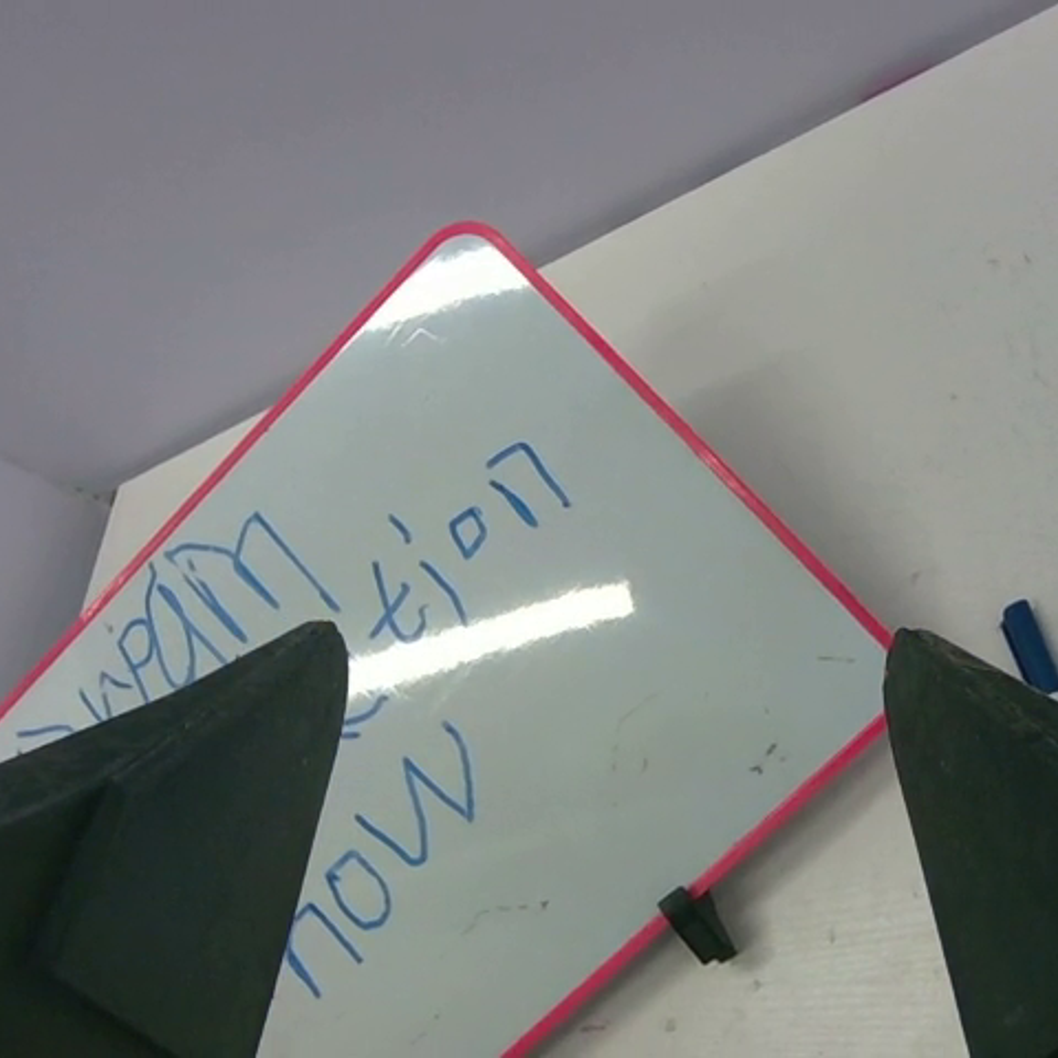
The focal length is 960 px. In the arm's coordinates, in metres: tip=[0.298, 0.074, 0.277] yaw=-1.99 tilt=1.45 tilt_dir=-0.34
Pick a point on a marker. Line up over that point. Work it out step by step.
Marker: pixel (1028, 646)
Where the gripper would land: (1040, 907)
Offset right in the picture ~ 0.017 m
Offset up in the picture ~ 0.097 m
Picture right, in the arm's axes = (cos(yaw), sin(yaw)) = (cos(-1.99), sin(-1.99)) = (-0.407, -0.913)
Picture up, in the arm's axes = (-sin(yaw), cos(yaw)) = (0.913, -0.407)
Move = offset right * picture right + offset up * picture up = 0.017 * (-0.407, -0.913) + 0.097 * (0.913, -0.407) = (0.082, -0.055) m
Goal = tip + move = (0.298, 0.074) + (0.082, -0.055) = (0.380, 0.019) m
Distance to move = sqrt(0.082**2 + (-0.055)**2) = 0.099 m
Lined up already (within 0.02 m)? 0.099 >= 0.02, so no
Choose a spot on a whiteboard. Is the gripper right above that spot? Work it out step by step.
Whiteboard: pixel (675, 706)
Where the gripper would land: (1040, 907)
Offset right in the picture ~ -0.117 m
Offset up in the picture ~ 0.084 m
Picture right, in the arm's axes = (cos(yaw), sin(yaw)) = (cos(-1.99), sin(-1.99)) = (-0.407, -0.913)
Picture up, in the arm's axes = (-sin(yaw), cos(yaw)) = (0.913, -0.407)
Move = offset right * picture right + offset up * picture up = -0.117 * (-0.407, -0.913) + 0.084 * (0.913, -0.407) = (0.124, 0.073) m
Goal = tip + move = (0.298, 0.074) + (0.124, 0.073) = (0.422, 0.147) m
Distance to move = sqrt(0.124**2 + 0.073**2) = 0.144 m
Lined up (within 0.02 m)? 0.144 >= 0.02, so no
